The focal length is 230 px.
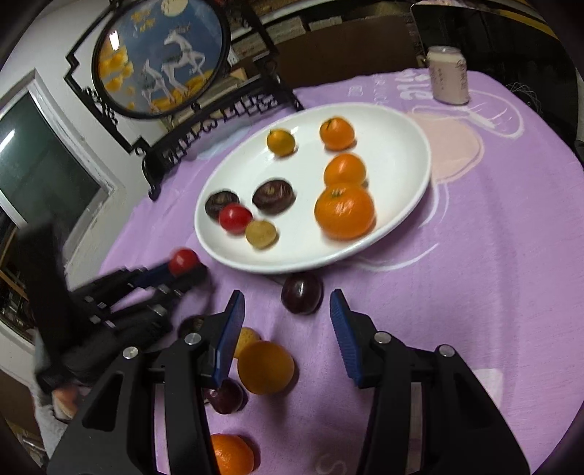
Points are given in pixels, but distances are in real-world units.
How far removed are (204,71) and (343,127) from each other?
324 millimetres

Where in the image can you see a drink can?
(447, 74)

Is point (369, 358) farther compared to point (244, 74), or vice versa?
point (244, 74)

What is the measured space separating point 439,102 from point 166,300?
0.424 m

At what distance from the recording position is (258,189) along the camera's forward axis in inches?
8.72

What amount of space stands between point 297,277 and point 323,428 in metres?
0.104

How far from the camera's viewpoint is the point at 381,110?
0.718ft

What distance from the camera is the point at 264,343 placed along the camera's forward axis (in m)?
0.127

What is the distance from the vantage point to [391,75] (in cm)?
35.6

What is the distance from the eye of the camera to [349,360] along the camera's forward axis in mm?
76

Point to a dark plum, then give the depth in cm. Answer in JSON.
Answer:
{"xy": [302, 293], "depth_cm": 14.3}

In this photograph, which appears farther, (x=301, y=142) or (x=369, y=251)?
(x=301, y=142)

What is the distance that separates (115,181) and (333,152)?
1363mm

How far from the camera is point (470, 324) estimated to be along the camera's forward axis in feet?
0.320

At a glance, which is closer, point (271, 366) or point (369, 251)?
point (271, 366)

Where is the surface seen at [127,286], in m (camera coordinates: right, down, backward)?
(-0.146, 0.043, -0.163)

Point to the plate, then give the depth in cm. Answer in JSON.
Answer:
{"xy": [401, 145], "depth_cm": 19.4}

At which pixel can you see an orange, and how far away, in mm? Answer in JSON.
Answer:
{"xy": [265, 366], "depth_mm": 115}

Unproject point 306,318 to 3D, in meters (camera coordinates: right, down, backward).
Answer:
(0.012, 0.057, -0.153)

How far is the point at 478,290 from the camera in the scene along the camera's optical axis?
0.105m

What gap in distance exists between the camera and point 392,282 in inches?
5.61
